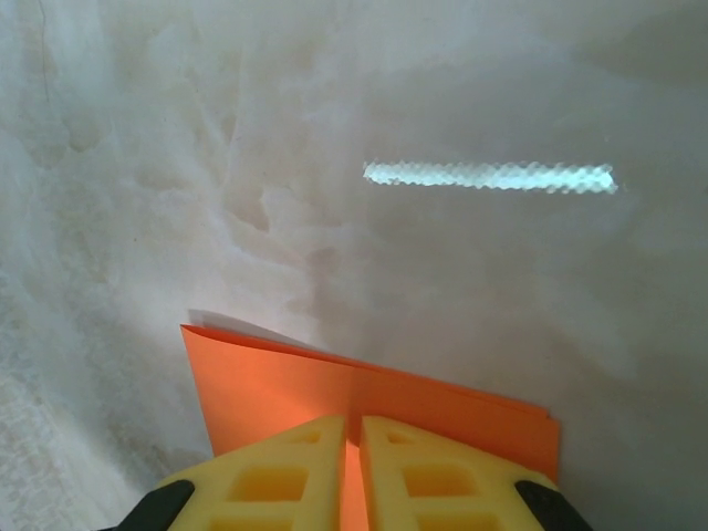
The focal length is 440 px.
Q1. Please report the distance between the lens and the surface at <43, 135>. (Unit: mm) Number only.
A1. 146

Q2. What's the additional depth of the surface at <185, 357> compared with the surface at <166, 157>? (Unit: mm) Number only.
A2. 22

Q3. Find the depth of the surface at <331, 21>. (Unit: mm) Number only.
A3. 72

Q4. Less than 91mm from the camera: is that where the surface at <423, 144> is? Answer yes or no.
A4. yes

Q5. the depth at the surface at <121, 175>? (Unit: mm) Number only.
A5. 124

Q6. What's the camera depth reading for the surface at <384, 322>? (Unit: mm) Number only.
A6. 84

